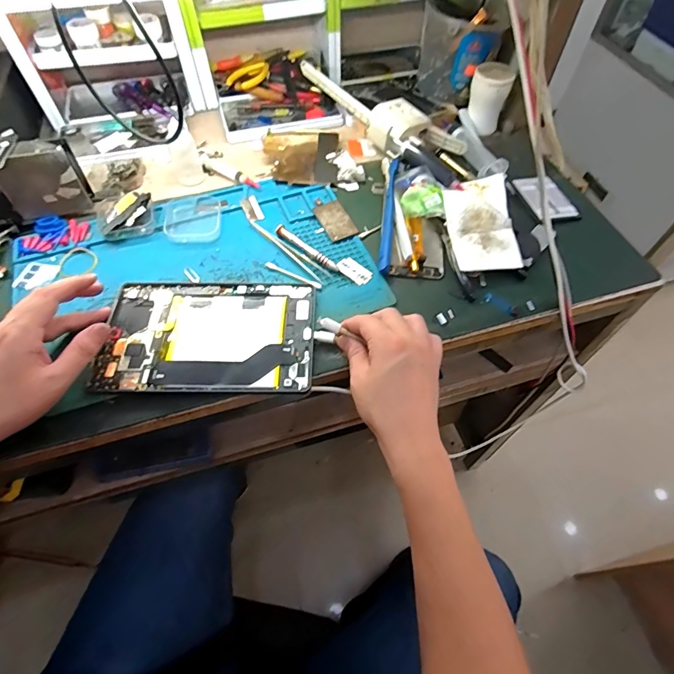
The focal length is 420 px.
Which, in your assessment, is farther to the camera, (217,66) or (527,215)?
(217,66)

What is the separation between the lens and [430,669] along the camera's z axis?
0.971 ft

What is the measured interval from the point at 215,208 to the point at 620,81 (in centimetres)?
124.5

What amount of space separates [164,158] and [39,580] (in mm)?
988

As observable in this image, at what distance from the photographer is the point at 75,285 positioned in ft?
1.252

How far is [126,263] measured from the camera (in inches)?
19.06

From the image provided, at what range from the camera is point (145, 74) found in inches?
27.00

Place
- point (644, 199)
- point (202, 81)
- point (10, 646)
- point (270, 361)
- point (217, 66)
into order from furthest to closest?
point (644, 199) → point (10, 646) → point (217, 66) → point (202, 81) → point (270, 361)

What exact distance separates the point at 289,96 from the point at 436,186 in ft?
1.008

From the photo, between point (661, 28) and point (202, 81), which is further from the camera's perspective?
point (661, 28)

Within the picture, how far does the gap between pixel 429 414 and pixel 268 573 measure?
0.836m

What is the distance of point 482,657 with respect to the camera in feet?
0.919

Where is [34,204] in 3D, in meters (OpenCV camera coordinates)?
(-0.359, -0.159, 0.501)

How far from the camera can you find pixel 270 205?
1.749ft

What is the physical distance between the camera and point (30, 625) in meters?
0.947

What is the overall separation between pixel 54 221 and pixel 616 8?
134.2 cm

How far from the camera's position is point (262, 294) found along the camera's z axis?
450 mm

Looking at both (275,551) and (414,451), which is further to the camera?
(275,551)

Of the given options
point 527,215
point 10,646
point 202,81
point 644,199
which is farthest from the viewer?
point 644,199

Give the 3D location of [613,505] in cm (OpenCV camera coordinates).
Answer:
(67.3, 40.8, 103.7)

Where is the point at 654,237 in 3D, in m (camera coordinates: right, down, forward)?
(0.828, -0.260, 1.079)

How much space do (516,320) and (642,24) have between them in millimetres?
1089

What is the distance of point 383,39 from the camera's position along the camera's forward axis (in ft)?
2.390
